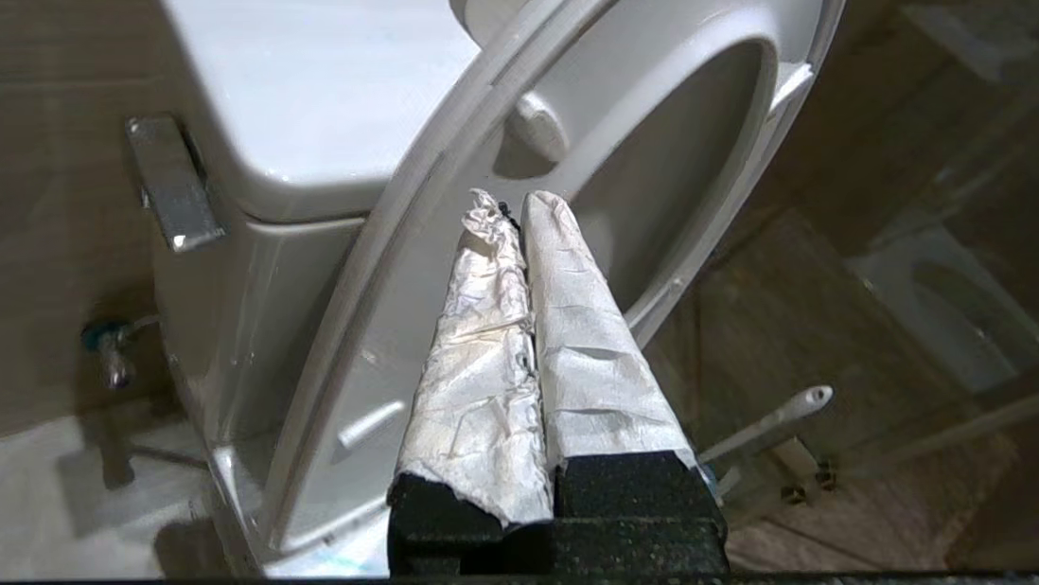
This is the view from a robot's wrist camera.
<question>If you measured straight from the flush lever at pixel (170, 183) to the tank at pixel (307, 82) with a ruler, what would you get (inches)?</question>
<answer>Around 3.2 in.</answer>
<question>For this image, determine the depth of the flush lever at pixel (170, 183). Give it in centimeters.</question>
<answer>Around 29.4 cm.</answer>
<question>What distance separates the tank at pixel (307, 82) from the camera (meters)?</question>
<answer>Around 0.299 m.</answer>
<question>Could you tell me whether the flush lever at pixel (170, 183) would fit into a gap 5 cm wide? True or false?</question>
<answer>True.</answer>
